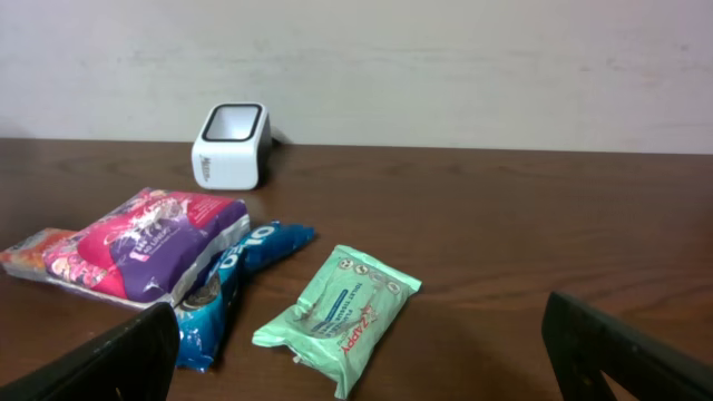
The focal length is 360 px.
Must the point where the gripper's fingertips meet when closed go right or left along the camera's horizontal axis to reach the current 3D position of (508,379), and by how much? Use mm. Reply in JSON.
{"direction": "right", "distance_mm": 111}

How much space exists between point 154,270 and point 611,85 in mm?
629

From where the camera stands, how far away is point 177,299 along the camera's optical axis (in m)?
0.280

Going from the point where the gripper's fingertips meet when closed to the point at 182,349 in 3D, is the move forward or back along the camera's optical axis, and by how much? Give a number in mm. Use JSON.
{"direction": "forward", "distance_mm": 160}

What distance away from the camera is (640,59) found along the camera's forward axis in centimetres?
50.5

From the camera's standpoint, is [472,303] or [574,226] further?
[574,226]

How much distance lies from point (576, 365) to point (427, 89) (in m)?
0.522

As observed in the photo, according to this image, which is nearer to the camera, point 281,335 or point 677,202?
point 281,335

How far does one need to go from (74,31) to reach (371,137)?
504mm

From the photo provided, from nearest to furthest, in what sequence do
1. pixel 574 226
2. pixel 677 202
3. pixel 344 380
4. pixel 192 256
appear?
pixel 344 380 < pixel 192 256 < pixel 574 226 < pixel 677 202

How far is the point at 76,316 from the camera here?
0.309 metres

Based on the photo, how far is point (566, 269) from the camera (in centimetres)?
35.1

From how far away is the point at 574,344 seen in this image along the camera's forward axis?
0.082m

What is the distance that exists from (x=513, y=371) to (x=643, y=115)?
49.8cm

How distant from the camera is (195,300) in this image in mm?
277

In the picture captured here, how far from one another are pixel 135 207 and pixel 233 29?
0.327m

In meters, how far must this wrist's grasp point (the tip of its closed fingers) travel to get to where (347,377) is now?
0.162

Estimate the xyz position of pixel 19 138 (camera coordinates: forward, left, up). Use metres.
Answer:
(0.679, 0.633, 0.114)

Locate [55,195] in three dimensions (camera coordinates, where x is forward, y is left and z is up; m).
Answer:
(0.490, 0.408, 0.005)

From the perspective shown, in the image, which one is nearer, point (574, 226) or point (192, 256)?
point (192, 256)

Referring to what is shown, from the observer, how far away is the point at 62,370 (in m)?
0.065

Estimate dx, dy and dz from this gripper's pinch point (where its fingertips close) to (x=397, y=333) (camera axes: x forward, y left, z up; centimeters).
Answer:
(19.5, -3.6, -7.3)

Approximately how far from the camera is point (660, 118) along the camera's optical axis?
0.543 meters

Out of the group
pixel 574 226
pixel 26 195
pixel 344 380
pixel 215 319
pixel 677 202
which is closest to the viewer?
pixel 344 380

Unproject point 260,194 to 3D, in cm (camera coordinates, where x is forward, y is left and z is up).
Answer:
(48.3, 12.4, 0.6)

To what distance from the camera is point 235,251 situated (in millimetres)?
314

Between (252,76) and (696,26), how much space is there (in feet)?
2.054
